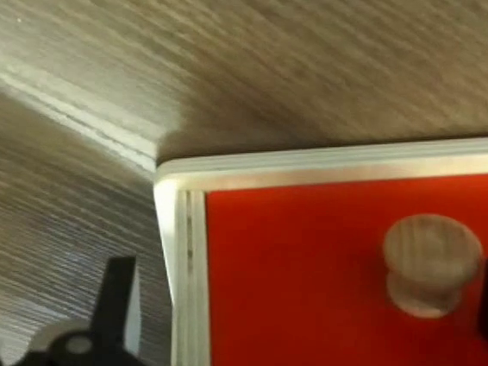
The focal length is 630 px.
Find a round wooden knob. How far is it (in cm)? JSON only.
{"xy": [432, 265], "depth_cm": 16.2}
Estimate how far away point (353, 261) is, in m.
0.182
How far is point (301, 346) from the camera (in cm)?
16.4
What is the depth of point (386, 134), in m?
0.208
